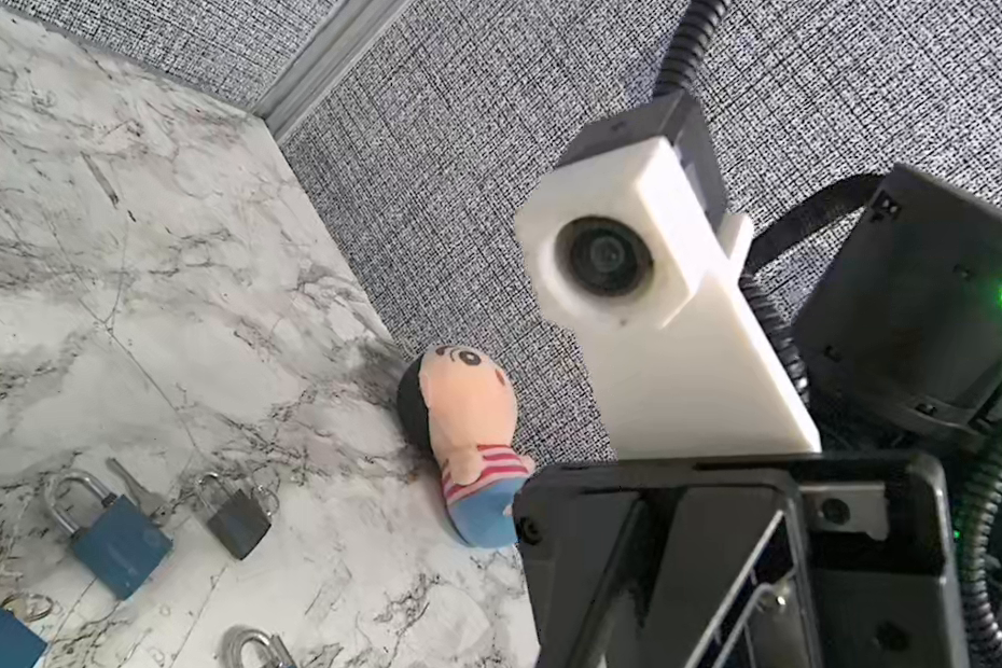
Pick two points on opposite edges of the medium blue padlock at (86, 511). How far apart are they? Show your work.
Physical size ≈ 6.5 cm
Edge pixels: (52, 477), (149, 574)
Size in pixels = sqrt((149 - 52)^2 + (574 - 477)^2) = 137 px
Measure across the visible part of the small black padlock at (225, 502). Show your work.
Physical size ≈ 5.0 cm
Edge pixels: (202, 476), (259, 541)
Size in pixels = sqrt((259 - 202)^2 + (541 - 476)^2) = 86 px
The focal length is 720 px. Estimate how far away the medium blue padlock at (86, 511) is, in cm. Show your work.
Distance from the camera = focal length * physical size / size in pixels = 720 * 6.5 / 137 = 34.2 cm
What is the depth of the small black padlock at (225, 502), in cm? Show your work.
Distance from the camera = focal length * physical size / size in pixels = 720 * 5.0 / 86 = 41.9 cm
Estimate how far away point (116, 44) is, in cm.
66.4
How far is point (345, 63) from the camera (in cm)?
82.2
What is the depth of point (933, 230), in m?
0.200
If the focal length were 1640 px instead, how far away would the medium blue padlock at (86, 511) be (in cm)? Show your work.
Distance from the camera = focal length * physical size / size in pixels = 1640 * 6.5 / 137 = 77.8 cm
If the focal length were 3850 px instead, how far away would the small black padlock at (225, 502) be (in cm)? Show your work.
Distance from the camera = focal length * physical size / size in pixels = 3850 * 5.0 / 86 = 223.8 cm
